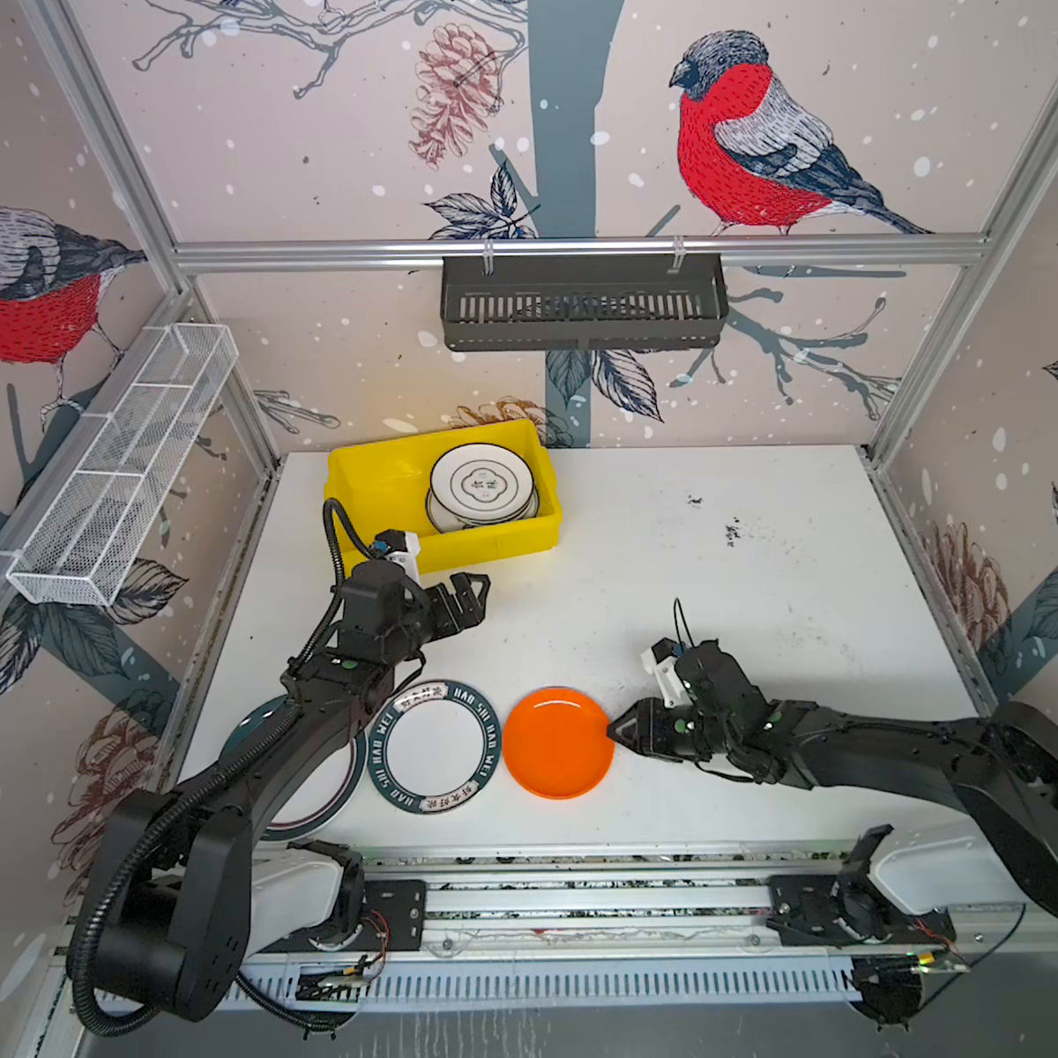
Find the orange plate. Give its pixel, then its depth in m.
(553, 748), 0.867 m
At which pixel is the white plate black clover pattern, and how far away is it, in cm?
(477, 480), 112.9 cm
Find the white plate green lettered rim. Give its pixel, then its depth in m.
(437, 734), 0.890 m
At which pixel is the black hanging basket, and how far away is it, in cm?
(582, 303), 108.7 cm
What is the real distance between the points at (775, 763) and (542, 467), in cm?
62.2
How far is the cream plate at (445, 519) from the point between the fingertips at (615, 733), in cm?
45.9
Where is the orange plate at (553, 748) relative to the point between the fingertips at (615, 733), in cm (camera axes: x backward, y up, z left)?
-0.6, -2.2, 8.4
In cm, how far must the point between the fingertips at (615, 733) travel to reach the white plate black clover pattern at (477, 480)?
49.0
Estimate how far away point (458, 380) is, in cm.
116.8
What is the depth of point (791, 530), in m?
1.125
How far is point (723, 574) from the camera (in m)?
1.084
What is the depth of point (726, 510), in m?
1.166
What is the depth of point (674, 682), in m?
0.943
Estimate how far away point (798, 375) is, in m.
1.173
